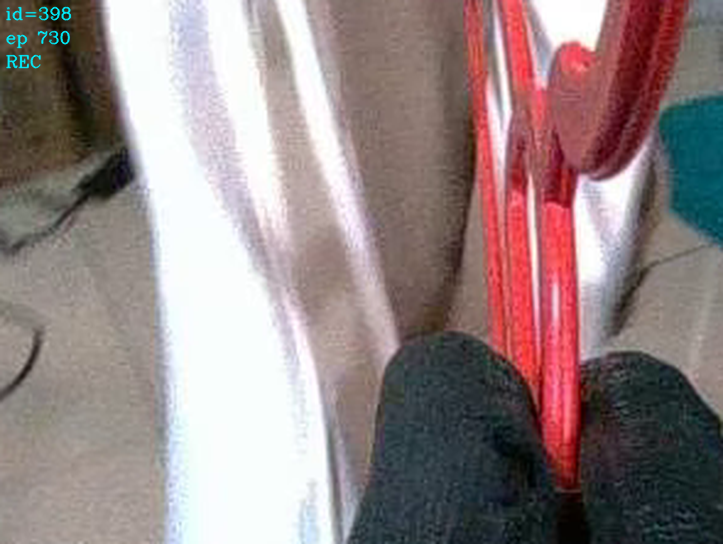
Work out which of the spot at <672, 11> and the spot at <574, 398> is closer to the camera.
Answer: The spot at <672, 11>
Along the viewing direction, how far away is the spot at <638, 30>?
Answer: 6.2 centimeters
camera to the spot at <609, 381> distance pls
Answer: 8.5 centimeters
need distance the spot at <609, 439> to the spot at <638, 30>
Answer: 3.2 centimeters
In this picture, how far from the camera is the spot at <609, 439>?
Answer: 7.6 centimeters
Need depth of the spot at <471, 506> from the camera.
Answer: 6.6 centimeters
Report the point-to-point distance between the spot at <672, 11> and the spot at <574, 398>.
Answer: 3.5 centimeters
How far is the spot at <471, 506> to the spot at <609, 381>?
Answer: 2.4 centimeters
